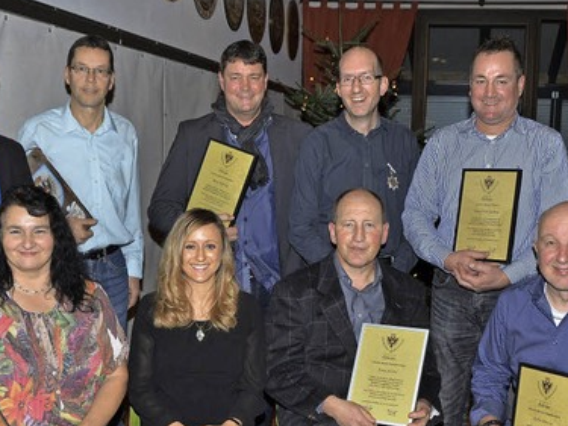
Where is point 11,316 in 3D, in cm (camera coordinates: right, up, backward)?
(-83, -31, -244)

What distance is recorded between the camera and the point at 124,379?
265 centimetres

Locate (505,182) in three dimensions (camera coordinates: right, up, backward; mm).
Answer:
(801, 110, -2986)

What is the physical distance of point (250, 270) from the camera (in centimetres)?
329

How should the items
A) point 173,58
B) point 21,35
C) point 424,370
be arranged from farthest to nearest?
point 173,58
point 21,35
point 424,370

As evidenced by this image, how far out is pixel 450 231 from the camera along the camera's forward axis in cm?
316

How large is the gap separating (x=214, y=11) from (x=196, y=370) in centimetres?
423

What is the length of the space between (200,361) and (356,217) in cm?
72

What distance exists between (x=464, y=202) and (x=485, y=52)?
1.87 ft

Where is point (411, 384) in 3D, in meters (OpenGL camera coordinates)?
(0.41, -0.56, -2.68)

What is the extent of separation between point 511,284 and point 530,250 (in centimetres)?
16

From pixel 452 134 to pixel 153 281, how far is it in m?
2.80

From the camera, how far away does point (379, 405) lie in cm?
270

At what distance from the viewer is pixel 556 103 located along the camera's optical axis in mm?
9454

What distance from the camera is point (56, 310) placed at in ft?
8.28

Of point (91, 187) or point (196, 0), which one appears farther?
point (196, 0)

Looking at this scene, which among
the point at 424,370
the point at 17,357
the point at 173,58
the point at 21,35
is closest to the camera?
the point at 17,357

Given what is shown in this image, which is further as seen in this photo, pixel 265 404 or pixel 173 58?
pixel 173 58

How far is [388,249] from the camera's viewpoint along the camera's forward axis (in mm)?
3313

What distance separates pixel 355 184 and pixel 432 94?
6655 mm

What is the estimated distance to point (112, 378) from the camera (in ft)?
8.60

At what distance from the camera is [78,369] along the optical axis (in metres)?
2.53
